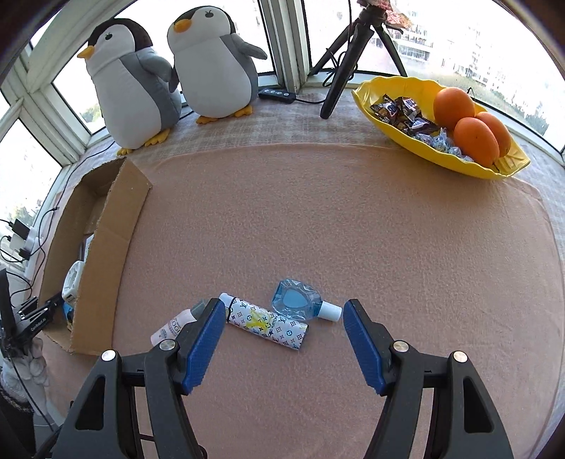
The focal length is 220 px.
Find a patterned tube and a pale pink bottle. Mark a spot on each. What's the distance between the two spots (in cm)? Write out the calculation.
Patterned tube: at (267, 325), depth ≈ 17.1 cm
Pale pink bottle: at (173, 327), depth ≈ 17.1 cm
Offset in the image plane ≈ 8.7 cm
Depth offset = 17.1 − 17.1 = 0.0 cm
Total distance = √(offset in the image plane² + depth offset²) = √(8.7² + 0.0²) = 8.7 cm
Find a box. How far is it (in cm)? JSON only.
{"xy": [102, 254], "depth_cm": 18.9}
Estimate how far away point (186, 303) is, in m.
0.199
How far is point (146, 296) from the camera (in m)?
0.209
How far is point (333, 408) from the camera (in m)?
0.143
